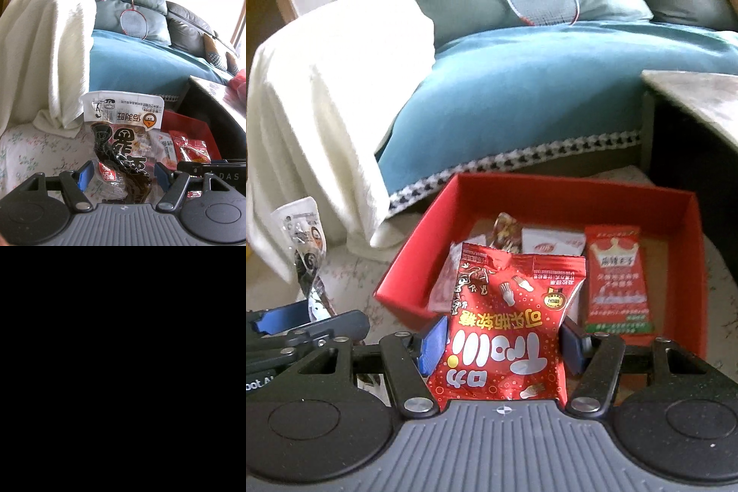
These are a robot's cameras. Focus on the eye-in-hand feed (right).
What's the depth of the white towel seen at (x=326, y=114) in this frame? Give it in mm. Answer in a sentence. The scene depth at the white towel seen at (x=326, y=114) is 267 mm.
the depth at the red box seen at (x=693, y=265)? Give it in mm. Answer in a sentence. The red box seen at (x=693, y=265) has a depth from the camera of 200 mm.
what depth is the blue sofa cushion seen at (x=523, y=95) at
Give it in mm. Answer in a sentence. Along the camera's viewing axis, the blue sofa cushion seen at (x=523, y=95) is 302 mm out.
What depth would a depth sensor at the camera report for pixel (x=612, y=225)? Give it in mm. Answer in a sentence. The range from the camera to pixel (x=612, y=225) is 300 mm.
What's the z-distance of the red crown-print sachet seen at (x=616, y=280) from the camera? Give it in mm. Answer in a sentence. From the lens, the red crown-print sachet seen at (x=616, y=280) is about 246 mm away.
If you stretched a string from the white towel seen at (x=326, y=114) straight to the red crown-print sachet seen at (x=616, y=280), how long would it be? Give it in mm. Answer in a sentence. From the white towel seen at (x=326, y=114) to the red crown-print sachet seen at (x=616, y=280) it is 364 mm.
